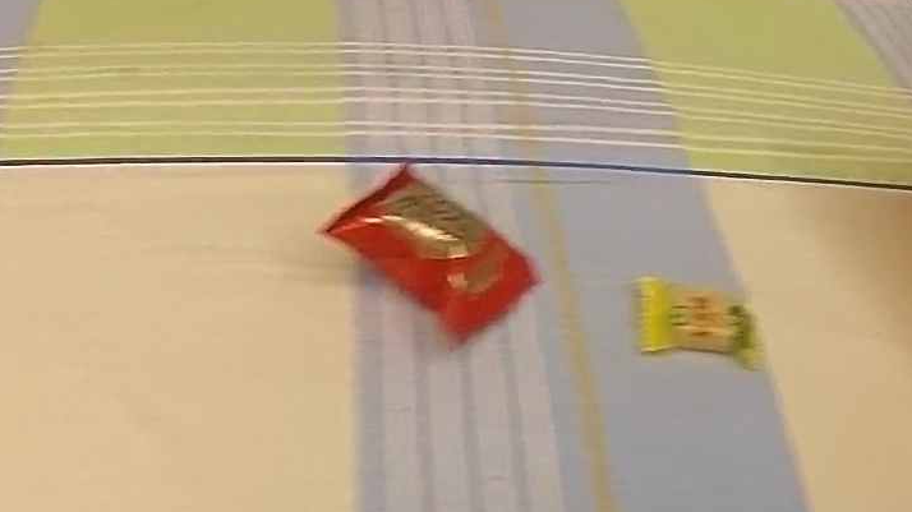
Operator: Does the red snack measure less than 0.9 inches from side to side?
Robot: no
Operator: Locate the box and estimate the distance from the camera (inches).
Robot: I'd need a view that shows the box, and this one doesn't.
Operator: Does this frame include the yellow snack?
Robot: yes
